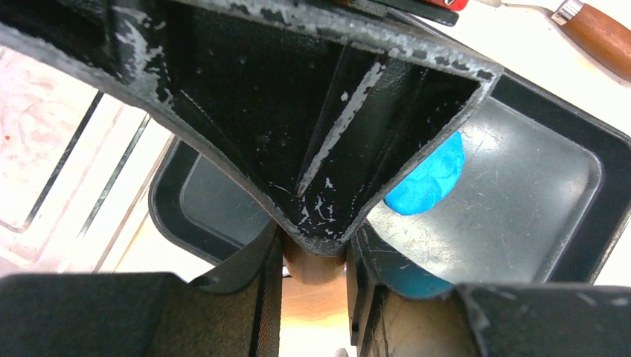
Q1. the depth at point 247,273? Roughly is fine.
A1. 3 inches.

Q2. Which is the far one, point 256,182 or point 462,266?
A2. Point 462,266.

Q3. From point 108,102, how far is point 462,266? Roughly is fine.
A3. 13 inches.

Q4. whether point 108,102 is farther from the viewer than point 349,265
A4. Yes.

